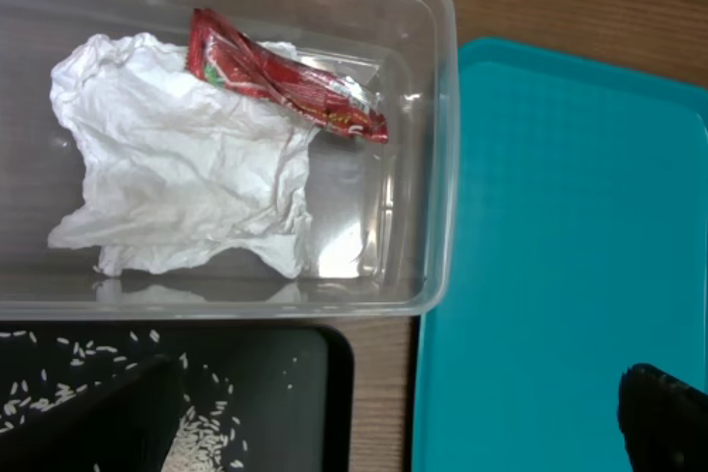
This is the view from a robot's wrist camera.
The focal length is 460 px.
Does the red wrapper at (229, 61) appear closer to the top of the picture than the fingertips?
yes
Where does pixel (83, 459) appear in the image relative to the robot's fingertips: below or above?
below
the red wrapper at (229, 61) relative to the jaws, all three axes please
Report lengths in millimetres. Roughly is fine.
left by 107, up by 36 and forward by 225
